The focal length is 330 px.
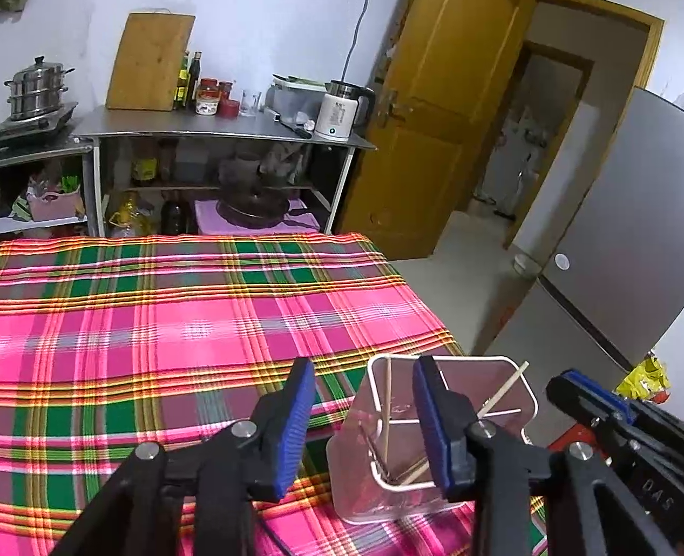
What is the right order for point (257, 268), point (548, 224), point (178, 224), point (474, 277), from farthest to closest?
point (548, 224)
point (474, 277)
point (178, 224)
point (257, 268)

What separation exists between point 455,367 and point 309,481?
17.4cm

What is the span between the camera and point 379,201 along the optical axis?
1.676 meters

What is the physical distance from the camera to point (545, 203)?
96.91 inches

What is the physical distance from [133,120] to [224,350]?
43.29 inches

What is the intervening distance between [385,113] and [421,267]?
41.17 inches

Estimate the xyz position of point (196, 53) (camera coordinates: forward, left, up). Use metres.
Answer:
(1.084, 0.639, 0.956)

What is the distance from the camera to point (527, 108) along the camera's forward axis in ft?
9.529

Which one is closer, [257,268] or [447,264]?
[257,268]

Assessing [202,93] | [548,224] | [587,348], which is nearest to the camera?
[587,348]

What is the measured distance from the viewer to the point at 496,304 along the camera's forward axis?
6.560 ft

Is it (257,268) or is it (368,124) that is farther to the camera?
(368,124)

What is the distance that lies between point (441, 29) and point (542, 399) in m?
1.624

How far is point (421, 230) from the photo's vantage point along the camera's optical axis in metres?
2.017

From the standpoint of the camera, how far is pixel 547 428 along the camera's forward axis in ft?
3.236

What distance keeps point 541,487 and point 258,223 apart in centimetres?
132.5

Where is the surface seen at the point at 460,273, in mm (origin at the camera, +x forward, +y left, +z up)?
(2189, -814, 28)

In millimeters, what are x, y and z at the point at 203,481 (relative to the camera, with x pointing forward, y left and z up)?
(58, 31, -44)

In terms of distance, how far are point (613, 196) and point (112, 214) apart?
74.10 inches

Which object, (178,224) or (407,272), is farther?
(407,272)

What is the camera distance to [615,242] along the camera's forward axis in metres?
0.759

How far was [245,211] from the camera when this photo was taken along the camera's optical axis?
1343mm

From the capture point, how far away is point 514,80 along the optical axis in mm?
2558
